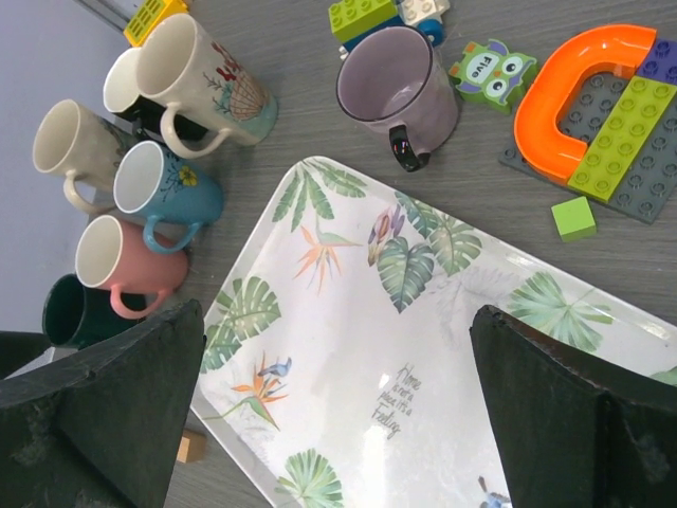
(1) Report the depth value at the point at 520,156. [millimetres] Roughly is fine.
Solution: 382 mm
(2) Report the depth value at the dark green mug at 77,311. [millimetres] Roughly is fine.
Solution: 568 mm
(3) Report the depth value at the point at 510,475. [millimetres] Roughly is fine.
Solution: 115 mm
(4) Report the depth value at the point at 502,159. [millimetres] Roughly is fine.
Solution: 392 mm
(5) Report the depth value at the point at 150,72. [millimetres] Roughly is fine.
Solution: 482 mm
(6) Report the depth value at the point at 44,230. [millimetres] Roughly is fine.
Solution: 721 mm
